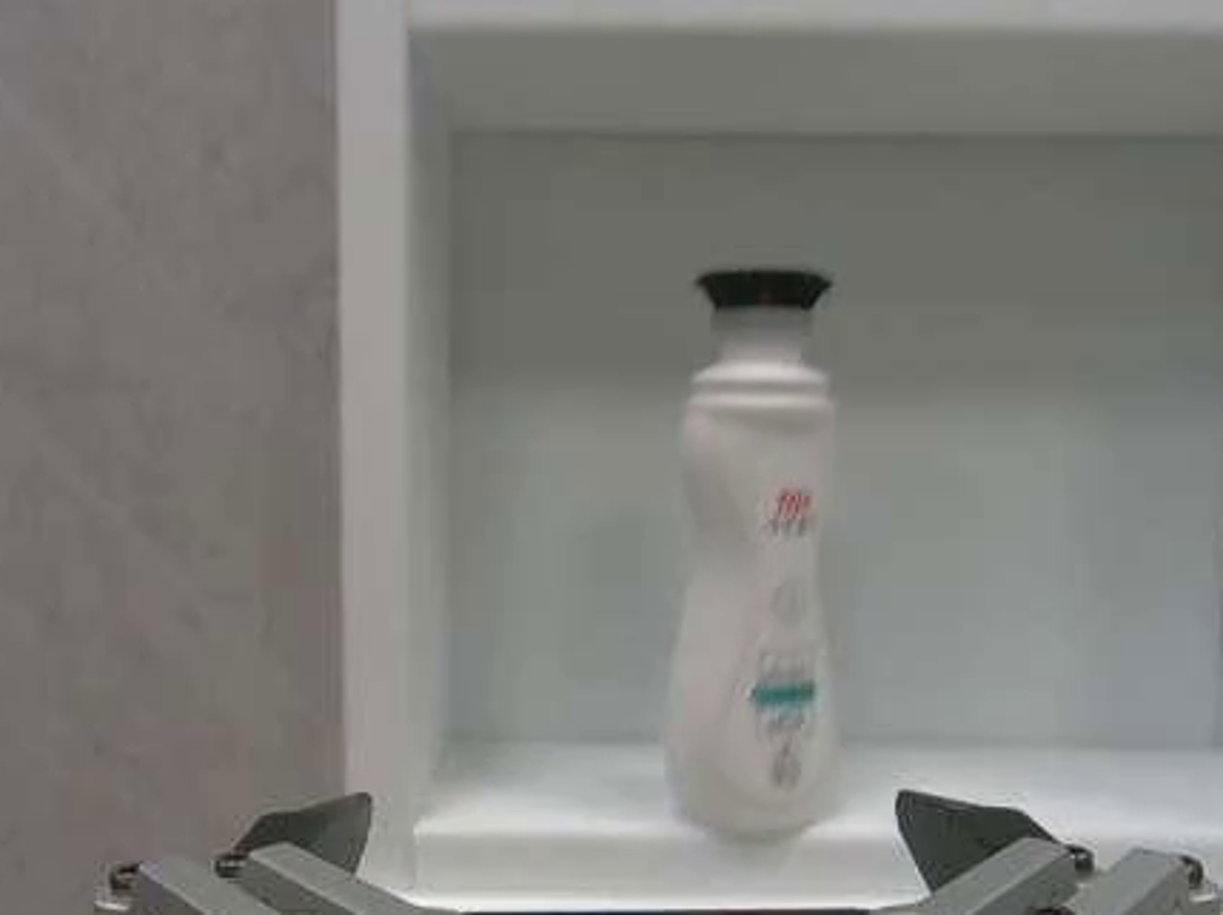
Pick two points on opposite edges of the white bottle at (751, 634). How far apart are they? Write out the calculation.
Actual span ≈ 14.6 cm
Edge pixels: (751, 272), (751, 833)
Apparent span = 833 - 272 = 561 px
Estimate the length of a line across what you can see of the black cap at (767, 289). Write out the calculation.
Actual span ≈ 3.2 cm
Edge pixels: (702, 289), (828, 289)
Apparent span = 828 - 702 = 126 px
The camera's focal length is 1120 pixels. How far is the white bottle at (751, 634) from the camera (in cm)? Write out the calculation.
Depth = focal length × actual span / apparent span = 1120 × 14.6 / 561 = 29.1 cm
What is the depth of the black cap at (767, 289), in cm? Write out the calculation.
Depth = focal length × actual span / apparent span = 1120 × 3.2 / 126 = 28.4 cm
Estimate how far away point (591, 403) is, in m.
0.380
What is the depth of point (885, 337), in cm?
37.7
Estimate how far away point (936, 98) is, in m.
0.327
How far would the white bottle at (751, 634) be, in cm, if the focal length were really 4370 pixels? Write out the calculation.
Depth = focal length × actual span / apparent span = 4370 × 14.6 / 561 = 113.7 cm
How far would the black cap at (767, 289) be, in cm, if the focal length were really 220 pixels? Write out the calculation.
Depth = focal length × actual span / apparent span = 220 × 3.2 / 126 = 5.6 cm
